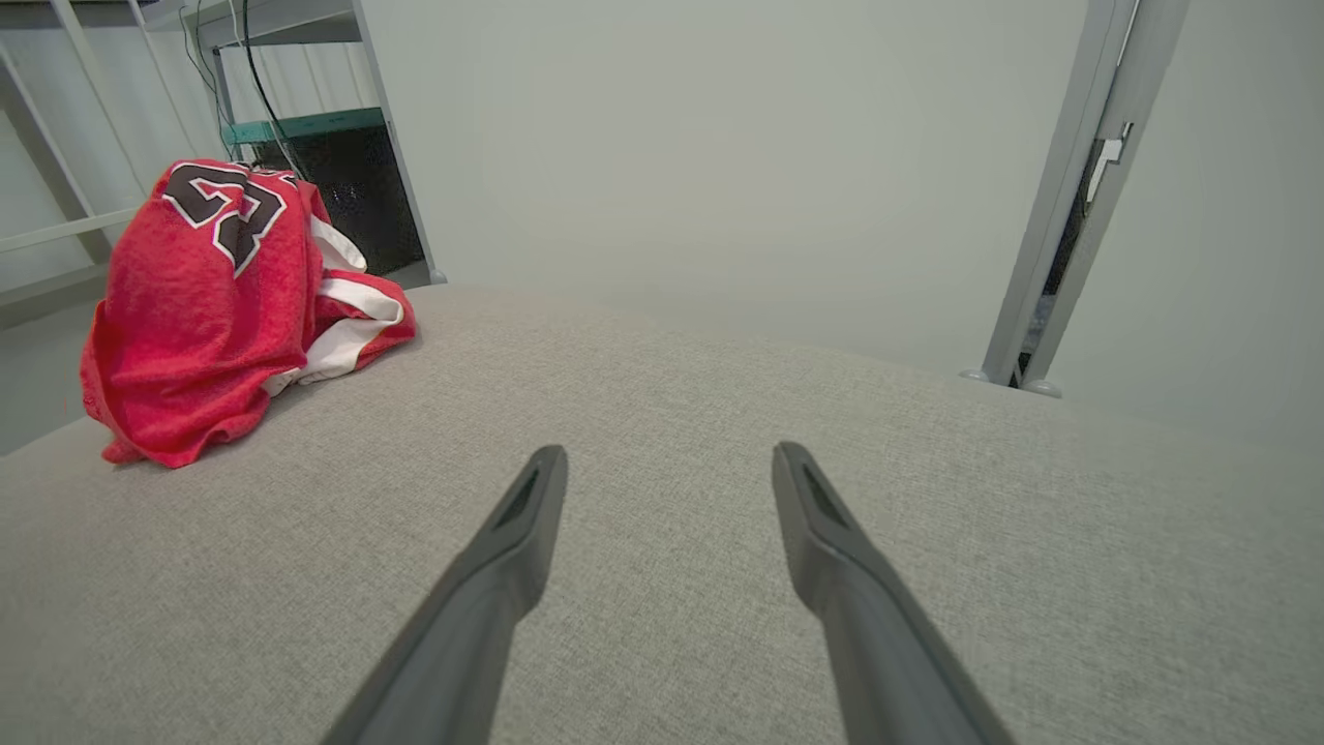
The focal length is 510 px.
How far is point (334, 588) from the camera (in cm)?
21.0
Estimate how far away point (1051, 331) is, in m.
0.55
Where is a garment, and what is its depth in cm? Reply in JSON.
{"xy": [221, 300], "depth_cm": 30.5}
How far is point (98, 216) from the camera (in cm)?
154.5
